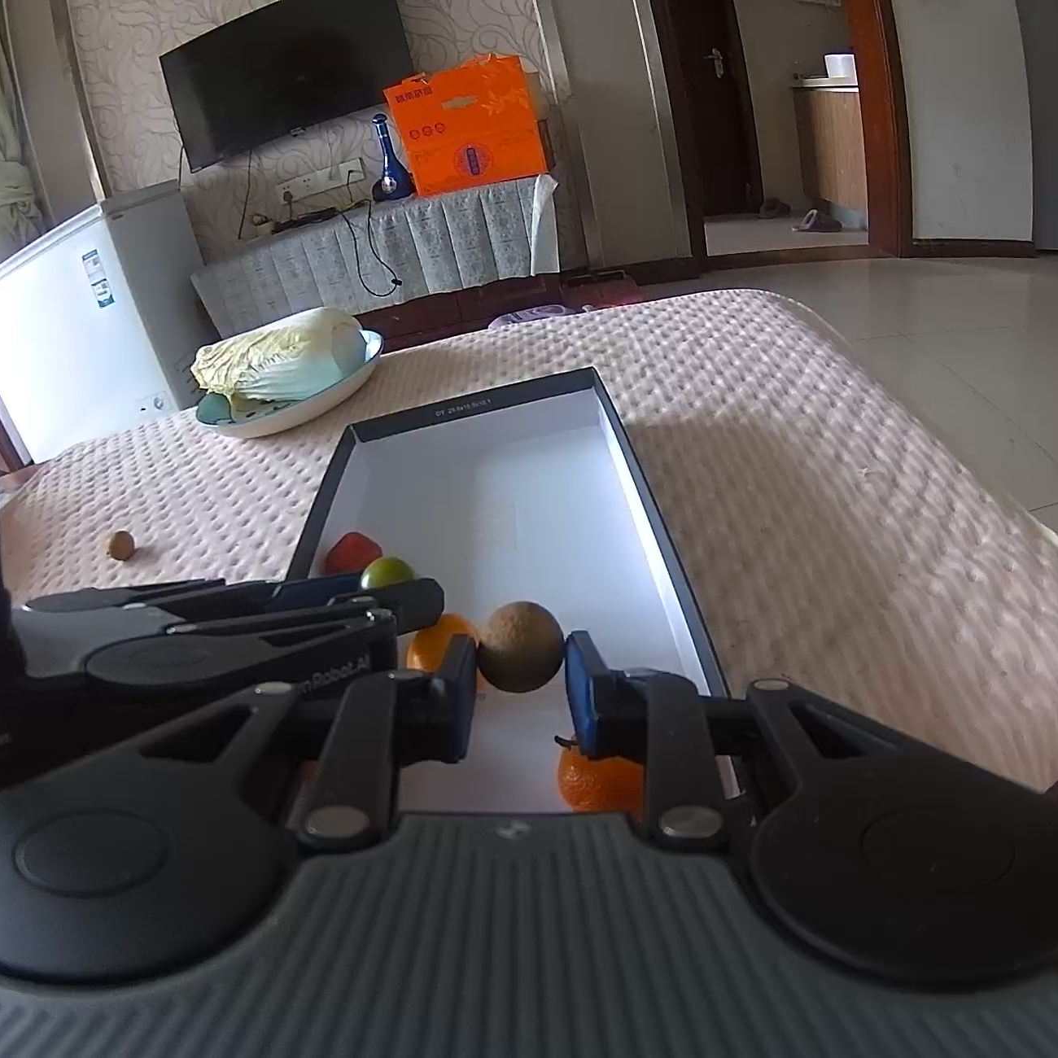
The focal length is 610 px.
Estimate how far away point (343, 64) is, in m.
1.622
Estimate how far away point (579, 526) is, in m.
0.320
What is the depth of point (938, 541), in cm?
24.8
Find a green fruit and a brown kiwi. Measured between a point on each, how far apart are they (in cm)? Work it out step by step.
Green fruit: pixel (386, 570), depth ≈ 23.5 cm
Brown kiwi: pixel (522, 644), depth ≈ 13.6 cm
Offset across the image ≈ 5.3 cm
Depth offset = 23.5 - 13.6 = 9.9 cm
Straight-line distance = sqrt(offset across the image^2 + depth offset^2) = sqrt(5.3^2 + 9.9^2) = 11.2 cm
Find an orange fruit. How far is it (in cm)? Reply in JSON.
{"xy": [608, 784], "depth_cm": 16.9}
